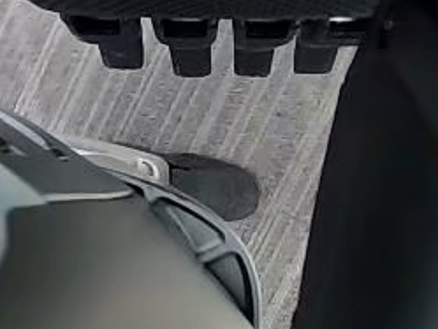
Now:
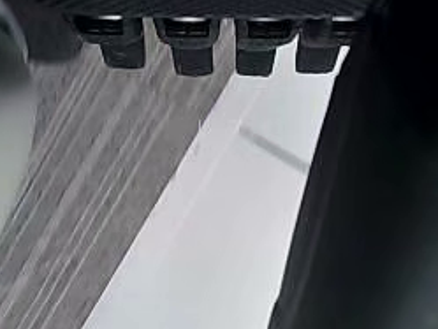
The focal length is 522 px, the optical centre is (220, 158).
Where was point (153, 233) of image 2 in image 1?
out of view
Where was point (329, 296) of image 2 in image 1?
on the gripper
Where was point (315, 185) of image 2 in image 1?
on the gripper
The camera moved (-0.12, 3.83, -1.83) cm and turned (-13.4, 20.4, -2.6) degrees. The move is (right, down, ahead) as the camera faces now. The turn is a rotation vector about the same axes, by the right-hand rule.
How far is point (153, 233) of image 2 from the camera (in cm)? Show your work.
Same point in image 1: out of view, so can't triangulate
Depth ≈ 63.8 cm
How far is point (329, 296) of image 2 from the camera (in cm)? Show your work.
Same point in image 1: it moves with the camera, so can't triangulate
Depth ≈ 6.0 cm
